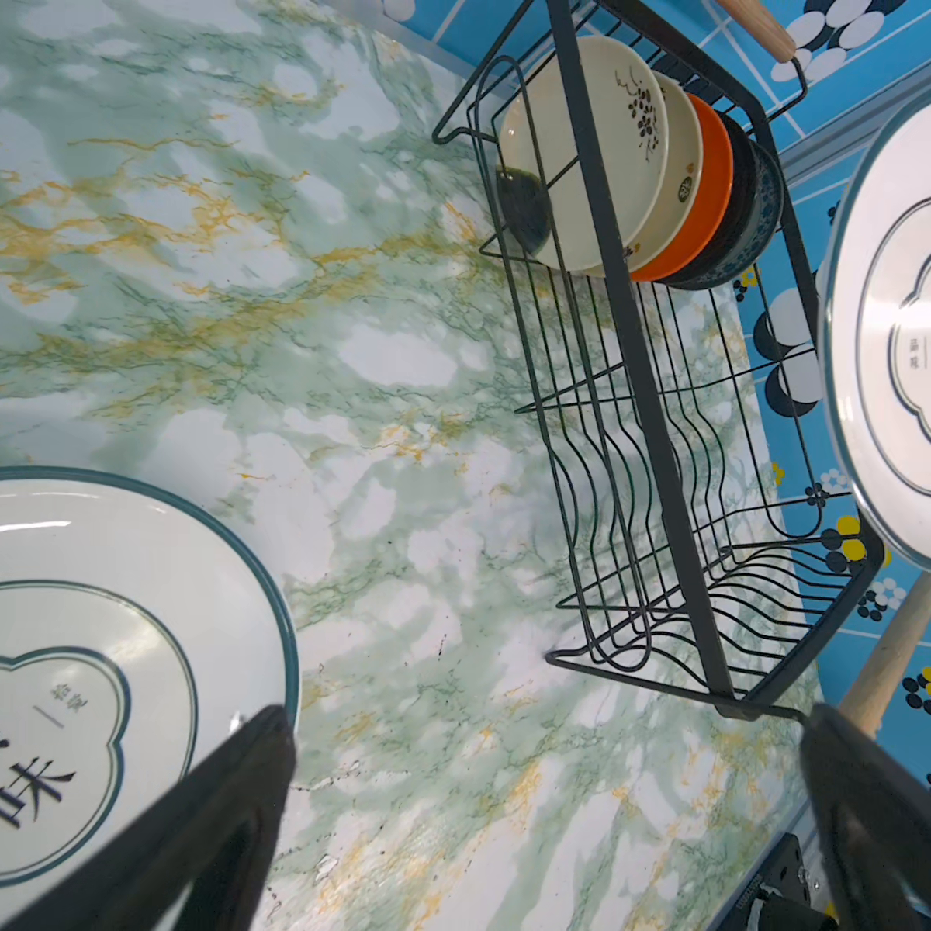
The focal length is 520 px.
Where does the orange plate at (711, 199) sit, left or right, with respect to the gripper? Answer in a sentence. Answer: It's right for the orange plate.
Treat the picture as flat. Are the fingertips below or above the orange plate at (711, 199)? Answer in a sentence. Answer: In the picture, the fingertips are below the orange plate at (711, 199).
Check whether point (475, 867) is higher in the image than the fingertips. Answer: No.
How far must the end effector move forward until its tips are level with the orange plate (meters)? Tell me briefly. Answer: Still 0.400 meters.
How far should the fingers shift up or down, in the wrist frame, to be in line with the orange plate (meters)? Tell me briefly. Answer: Looks like 0.058 meters up.
